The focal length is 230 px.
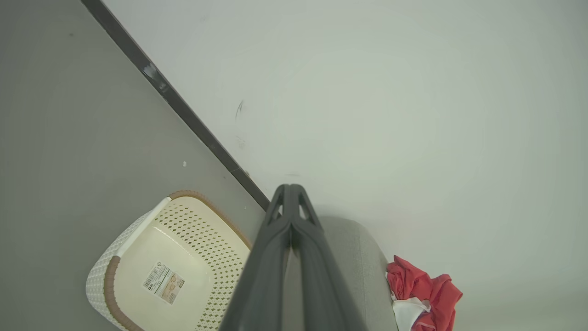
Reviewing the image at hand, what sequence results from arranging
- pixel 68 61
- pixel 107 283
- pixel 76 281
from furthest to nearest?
pixel 68 61
pixel 76 281
pixel 107 283

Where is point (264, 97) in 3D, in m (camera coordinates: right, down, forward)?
(-0.072, -0.157, 0.560)

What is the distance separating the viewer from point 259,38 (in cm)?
47.6

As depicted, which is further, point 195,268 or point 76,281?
point 195,268

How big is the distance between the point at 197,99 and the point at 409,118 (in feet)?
1.748

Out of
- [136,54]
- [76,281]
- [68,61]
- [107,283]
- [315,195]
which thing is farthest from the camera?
[315,195]

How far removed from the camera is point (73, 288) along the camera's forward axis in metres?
0.334

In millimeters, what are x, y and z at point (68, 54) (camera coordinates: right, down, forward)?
(-455, -217, 429)

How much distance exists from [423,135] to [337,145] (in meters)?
0.204

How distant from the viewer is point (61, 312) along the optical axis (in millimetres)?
312

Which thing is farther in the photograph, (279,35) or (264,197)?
(264,197)

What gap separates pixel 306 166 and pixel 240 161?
0.673 feet

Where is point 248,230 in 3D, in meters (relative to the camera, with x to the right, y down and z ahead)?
(-0.144, 0.219, 0.722)

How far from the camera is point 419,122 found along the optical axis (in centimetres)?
52.4

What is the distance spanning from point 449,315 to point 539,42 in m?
0.594

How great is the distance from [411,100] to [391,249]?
58.2 centimetres

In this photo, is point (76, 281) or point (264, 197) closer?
point (76, 281)

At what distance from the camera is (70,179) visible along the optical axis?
37.7 cm

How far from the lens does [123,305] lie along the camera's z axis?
1.216 ft

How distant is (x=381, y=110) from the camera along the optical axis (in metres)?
0.524

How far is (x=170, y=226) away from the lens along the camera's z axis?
18.78 inches

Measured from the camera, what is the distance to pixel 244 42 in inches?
19.14

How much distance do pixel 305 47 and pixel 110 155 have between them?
455mm
